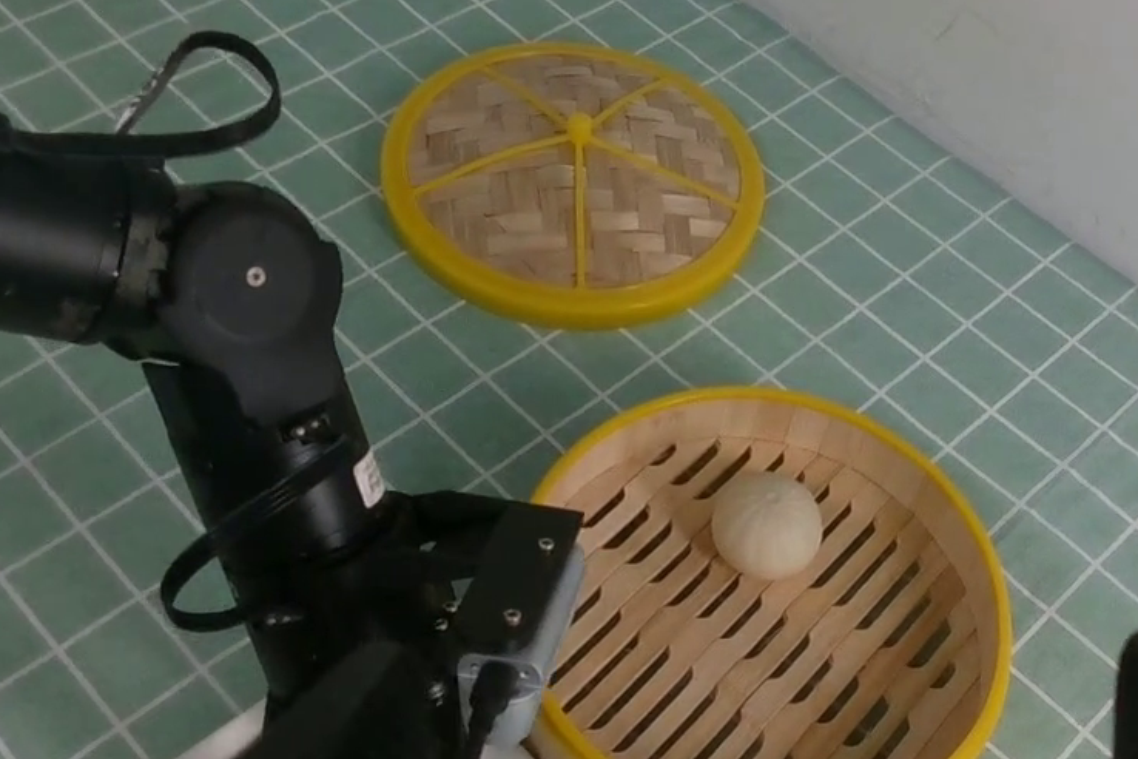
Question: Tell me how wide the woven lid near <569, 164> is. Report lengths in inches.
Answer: 9 inches wide.

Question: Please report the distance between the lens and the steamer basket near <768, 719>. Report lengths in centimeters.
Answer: Roughly 61 centimeters from the viewpoint.

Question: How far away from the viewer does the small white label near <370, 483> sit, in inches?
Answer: About 18 inches from the camera.

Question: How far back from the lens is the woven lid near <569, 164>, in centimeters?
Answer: The depth is 80 centimeters.

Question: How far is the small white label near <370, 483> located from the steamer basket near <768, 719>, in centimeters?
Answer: I'd say 23 centimeters.

